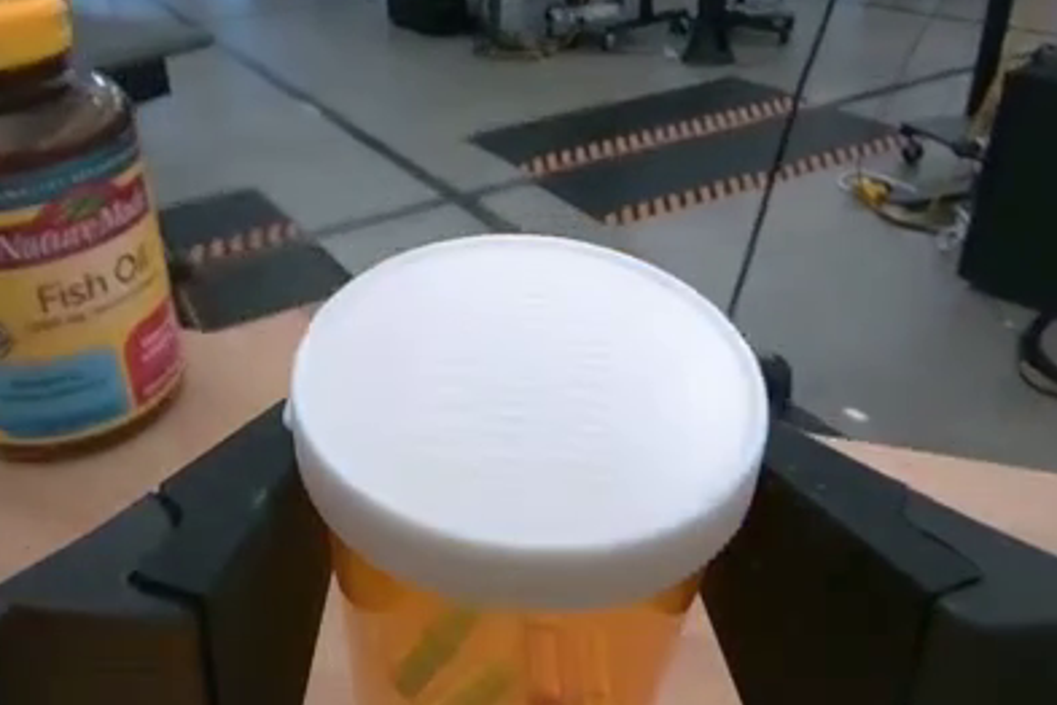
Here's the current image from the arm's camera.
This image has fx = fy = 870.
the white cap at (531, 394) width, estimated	4.3 centimetres
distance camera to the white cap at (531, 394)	8.2 centimetres
